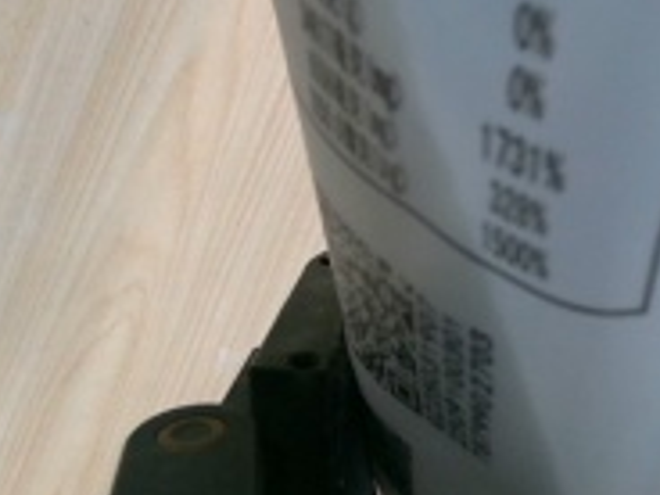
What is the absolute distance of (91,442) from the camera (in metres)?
0.28

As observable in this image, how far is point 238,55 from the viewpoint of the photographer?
0.835 ft

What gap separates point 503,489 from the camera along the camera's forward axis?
0.07 m

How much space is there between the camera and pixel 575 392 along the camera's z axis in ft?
0.19

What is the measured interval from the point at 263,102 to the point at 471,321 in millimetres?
226

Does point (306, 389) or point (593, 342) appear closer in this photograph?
point (593, 342)

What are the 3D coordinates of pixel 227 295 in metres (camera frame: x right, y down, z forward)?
(-0.038, 0.019, 0.317)

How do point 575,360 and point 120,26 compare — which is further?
point 120,26

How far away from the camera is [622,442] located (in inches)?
2.33

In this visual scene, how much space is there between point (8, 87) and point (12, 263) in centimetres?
4.9

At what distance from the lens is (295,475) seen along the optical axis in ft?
0.26

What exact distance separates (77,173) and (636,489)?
7.41 inches

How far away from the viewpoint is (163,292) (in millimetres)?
280

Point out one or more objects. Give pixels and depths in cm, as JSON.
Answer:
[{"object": "white carton", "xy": [557, 148], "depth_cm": 4.6}]

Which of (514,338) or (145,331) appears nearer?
(514,338)

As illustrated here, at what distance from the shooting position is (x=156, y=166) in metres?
0.25

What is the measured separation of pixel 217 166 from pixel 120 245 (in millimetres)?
43

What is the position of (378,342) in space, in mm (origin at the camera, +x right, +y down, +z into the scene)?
(5, 9, 73)
